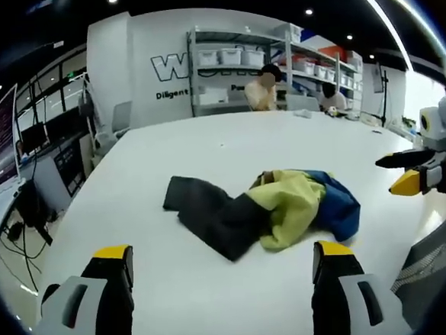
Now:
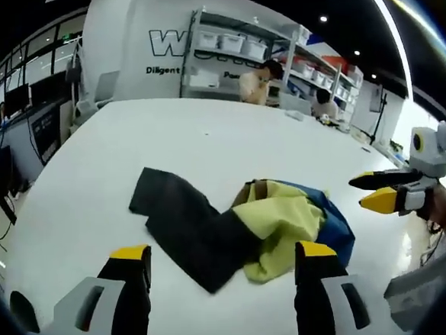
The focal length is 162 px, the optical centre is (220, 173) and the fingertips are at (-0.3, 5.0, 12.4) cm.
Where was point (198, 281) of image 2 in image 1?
[221, 253]
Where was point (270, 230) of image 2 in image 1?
[275, 202]
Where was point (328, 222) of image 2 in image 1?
[328, 193]
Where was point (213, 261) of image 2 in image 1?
[231, 236]
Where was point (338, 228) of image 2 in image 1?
[341, 198]
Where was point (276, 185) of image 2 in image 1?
[281, 171]
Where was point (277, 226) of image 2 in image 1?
[281, 199]
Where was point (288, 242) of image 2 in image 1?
[293, 212]
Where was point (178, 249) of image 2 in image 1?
[203, 230]
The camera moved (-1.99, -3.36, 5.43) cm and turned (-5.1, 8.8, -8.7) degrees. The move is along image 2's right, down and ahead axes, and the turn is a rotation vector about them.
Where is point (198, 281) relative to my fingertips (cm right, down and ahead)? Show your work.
Same point in image 1: (221, 253)
Lens distortion: too large to triangulate
Depth by eye ≈ 14.8 cm
Right of the camera ≈ -2.5 cm
Down from the camera ≈ 12.0 cm
From the fingertips = (right, down, depth) − fingertips = (-2.5, 12.0, 14.8) − (-0.3, 5.0, 12.4) = (-2.2, 7.0, 2.4) cm
Is that point where the fingertips would close? no
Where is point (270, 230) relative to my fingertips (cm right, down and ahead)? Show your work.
Same point in image 1: (275, 202)
Lens distortion: small
Corrected for the turn = (275, 202) rotated by (5.1, -8.8, 8.7) degrees = (244, 192)
Shift in y = 192 − 230 = -38 px
Pixels from centre = 192 − 173 = 19 px
Depth = (focal length × move down − pixels from centre × move ahead) / shift = (162 × (-3.36) − 19 × 5.43) / (-38) = (-544.32 − 103.17) / (-38) = -647.49 / (-38) = 17.0 cm
Right of the camera ≈ 5.6 cm
Down from the camera ≈ 6.6 cm
From the fingertips = (right, down, depth) − fingertips = (5.6, 6.6, 17.0) − (-0.3, 5.0, 12.4) = (5.9, 1.6, 4.6) cm
Is that point where the fingertips would close? no
